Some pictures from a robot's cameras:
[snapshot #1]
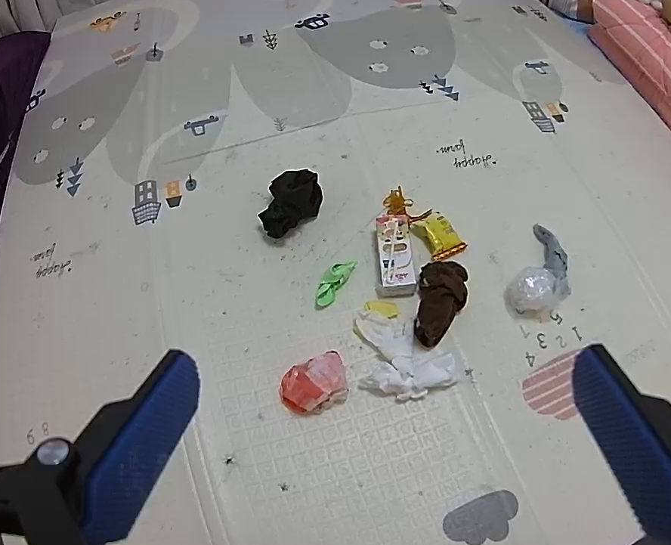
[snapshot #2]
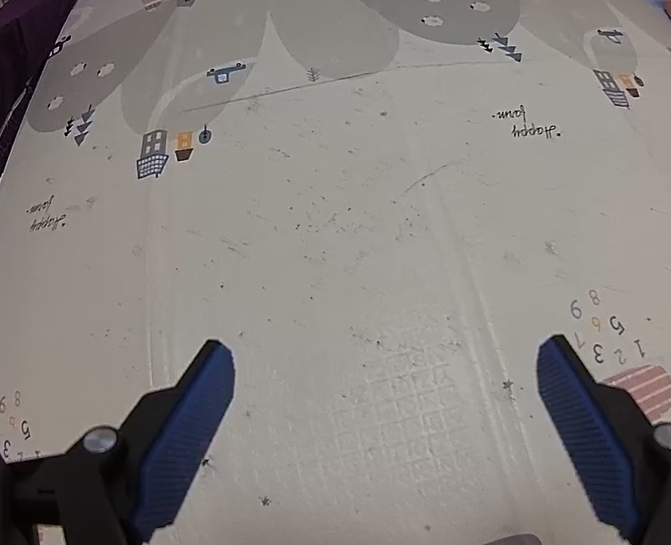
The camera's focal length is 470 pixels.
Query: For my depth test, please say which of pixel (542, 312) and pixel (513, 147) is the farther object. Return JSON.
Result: {"value": "pixel (513, 147)"}
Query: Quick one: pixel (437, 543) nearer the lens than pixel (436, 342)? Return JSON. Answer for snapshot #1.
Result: {"value": true}
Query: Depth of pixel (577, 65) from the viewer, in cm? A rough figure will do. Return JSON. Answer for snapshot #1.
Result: {"value_cm": 99}
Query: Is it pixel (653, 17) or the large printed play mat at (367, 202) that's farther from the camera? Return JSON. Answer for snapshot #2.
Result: {"value": "pixel (653, 17)"}
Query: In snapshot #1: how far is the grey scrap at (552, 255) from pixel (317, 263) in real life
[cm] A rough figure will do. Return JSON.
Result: {"value_cm": 38}
